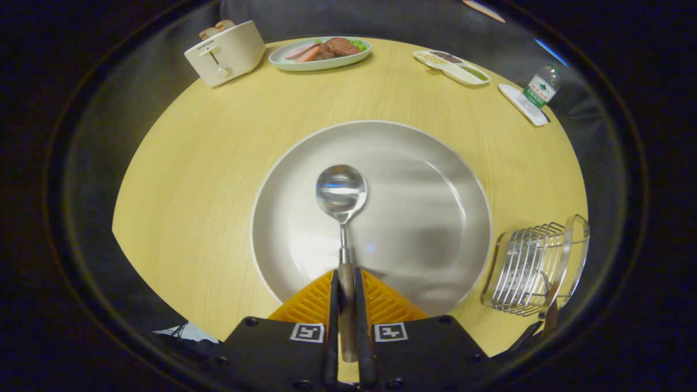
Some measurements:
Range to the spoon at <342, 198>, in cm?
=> 16.7 centimetres
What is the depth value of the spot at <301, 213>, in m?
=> 0.170 metres
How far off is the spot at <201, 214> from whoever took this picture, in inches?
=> 7.0 inches
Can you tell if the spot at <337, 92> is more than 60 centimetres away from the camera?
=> no
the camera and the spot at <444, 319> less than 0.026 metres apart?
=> no
